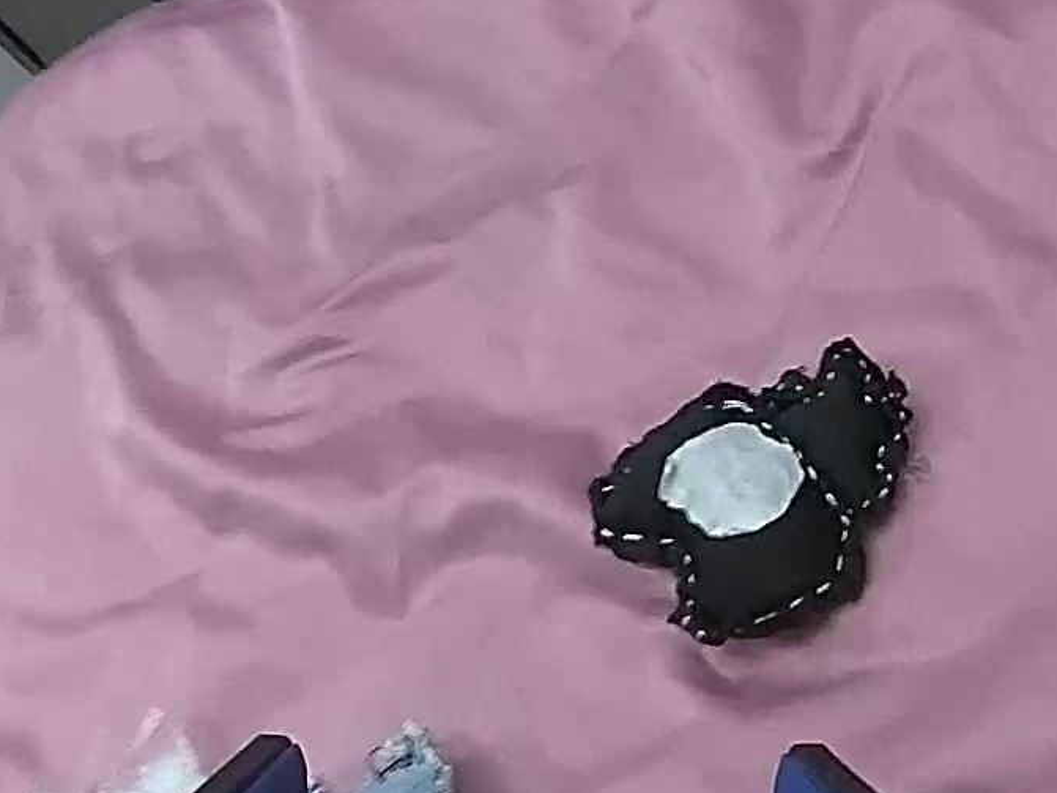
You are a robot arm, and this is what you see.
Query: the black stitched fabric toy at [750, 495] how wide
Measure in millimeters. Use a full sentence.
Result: Edge to edge, the black stitched fabric toy at [750, 495] spans 64 mm.
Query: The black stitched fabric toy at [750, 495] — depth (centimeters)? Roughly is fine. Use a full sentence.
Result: Along the camera's viewing axis, the black stitched fabric toy at [750, 495] is 23 cm out.
